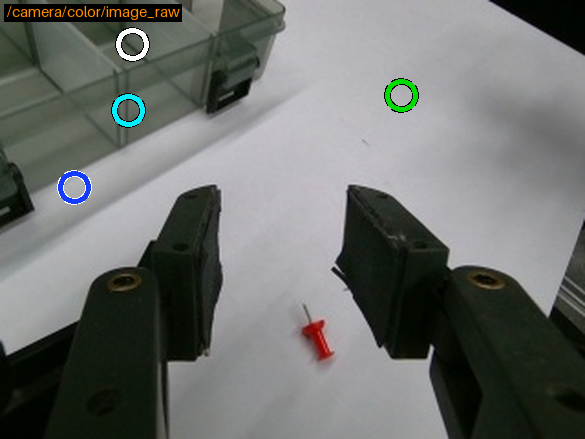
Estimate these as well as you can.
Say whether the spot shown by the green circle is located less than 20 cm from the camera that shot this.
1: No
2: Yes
1
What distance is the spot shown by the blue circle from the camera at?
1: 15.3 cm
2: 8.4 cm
1
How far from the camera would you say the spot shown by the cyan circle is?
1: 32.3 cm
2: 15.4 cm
2
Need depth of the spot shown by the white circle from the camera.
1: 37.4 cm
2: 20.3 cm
2
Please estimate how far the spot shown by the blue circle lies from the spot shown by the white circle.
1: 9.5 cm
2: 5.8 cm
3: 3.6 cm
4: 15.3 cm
1
